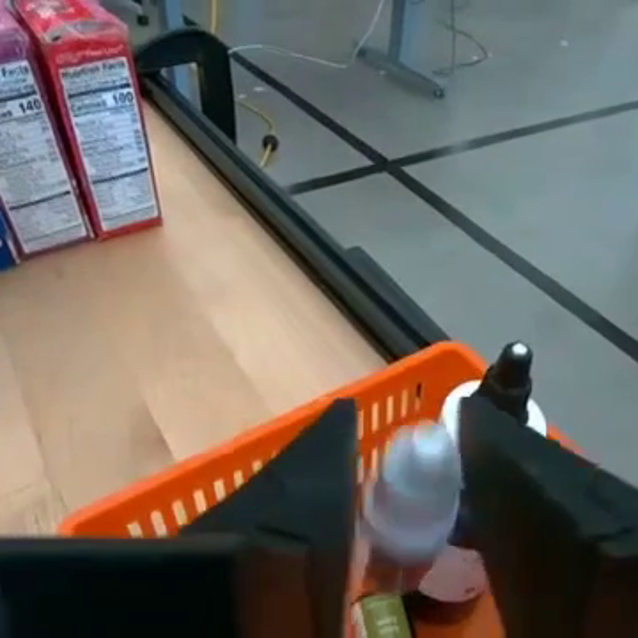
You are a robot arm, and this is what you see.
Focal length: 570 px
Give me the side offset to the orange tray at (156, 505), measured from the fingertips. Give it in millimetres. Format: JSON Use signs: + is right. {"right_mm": -69}
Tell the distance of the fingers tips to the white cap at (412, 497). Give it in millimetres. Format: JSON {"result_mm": 16}
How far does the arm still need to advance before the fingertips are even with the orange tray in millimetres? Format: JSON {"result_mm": 47}
